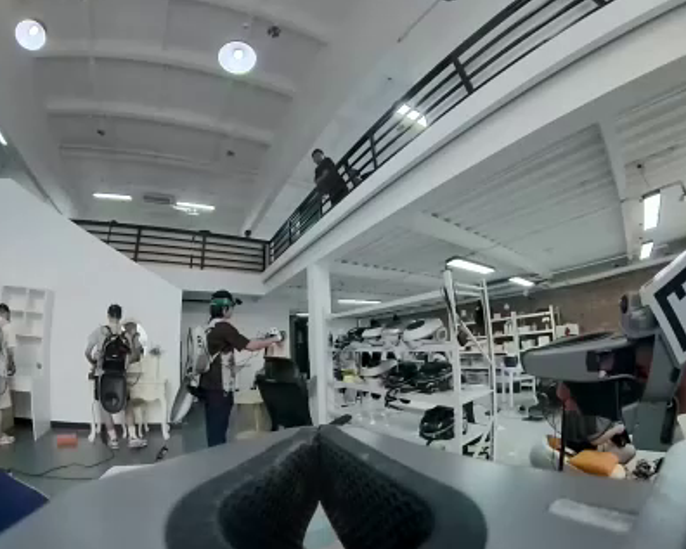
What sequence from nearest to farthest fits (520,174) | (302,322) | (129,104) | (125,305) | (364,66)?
(520,174) → (125,305) → (364,66) → (129,104) → (302,322)

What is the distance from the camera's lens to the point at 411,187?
2.24m

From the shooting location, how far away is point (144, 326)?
295.9cm

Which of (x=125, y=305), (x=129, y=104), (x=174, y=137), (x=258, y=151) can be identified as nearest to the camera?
(x=125, y=305)

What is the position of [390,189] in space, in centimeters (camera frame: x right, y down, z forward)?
(46.0, -81.6, 246.3)

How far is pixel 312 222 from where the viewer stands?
174.56 inches

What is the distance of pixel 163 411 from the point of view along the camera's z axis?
2.61 m

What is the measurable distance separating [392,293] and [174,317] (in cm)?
494.7

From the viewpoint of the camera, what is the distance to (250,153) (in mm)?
6276

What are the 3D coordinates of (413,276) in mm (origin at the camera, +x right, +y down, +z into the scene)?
(1483, 27, 5466)

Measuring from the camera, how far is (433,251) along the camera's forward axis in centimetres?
426.9

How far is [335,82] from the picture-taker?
407.9 centimetres

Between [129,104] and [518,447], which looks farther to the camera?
[129,104]

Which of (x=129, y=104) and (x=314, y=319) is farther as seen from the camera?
(x=129, y=104)

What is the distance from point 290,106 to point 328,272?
4.18m

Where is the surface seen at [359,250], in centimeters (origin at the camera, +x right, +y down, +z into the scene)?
(25.7, -37.8, 405.2)

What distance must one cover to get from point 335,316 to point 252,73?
4.88 meters

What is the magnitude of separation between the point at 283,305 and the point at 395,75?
19.441 ft

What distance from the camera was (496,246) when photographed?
156.67 inches

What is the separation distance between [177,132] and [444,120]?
603.8cm

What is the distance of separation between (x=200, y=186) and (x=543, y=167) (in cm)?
807.4

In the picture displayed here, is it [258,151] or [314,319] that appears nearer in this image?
[314,319]

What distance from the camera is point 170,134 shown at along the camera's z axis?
5086 millimetres
